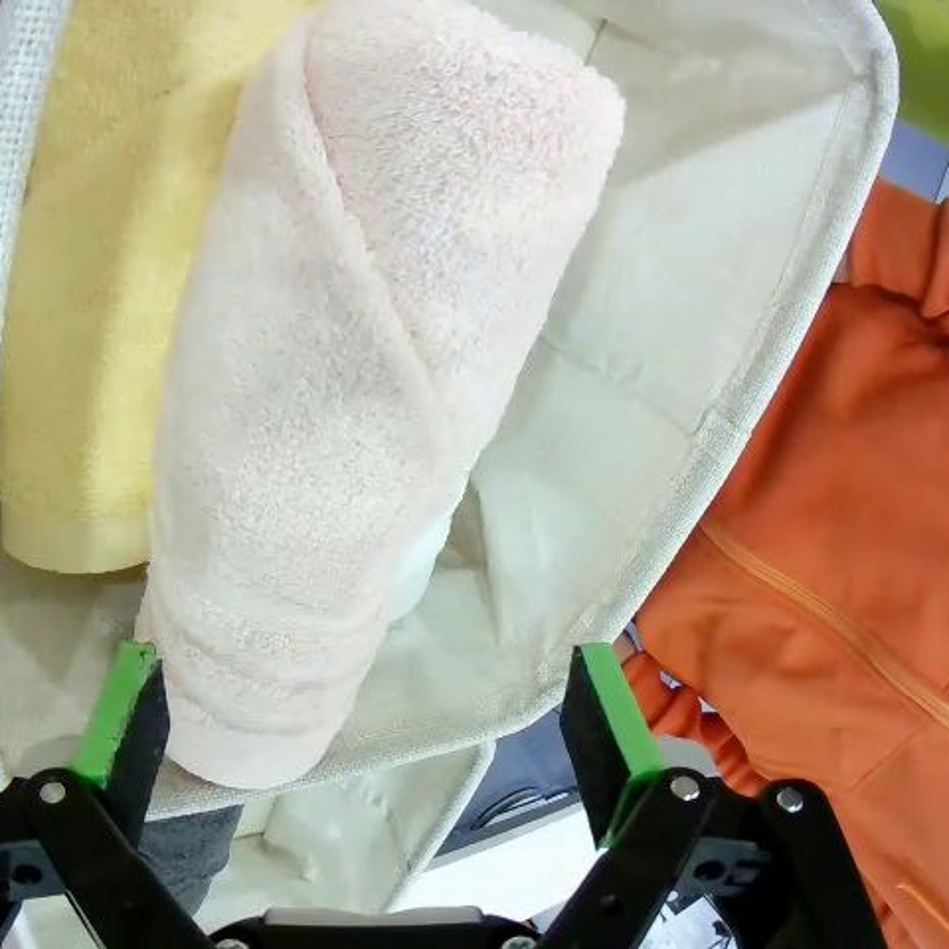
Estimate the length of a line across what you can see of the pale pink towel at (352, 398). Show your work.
Actual span ~ 6.9 cm
Edge pixels: (180, 321), (477, 455)
Span in the image = sqrt((477 - 180)**2 + (455 - 321)**2) = 326 px
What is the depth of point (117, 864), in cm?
8.1
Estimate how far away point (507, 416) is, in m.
0.28
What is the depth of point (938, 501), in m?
0.35
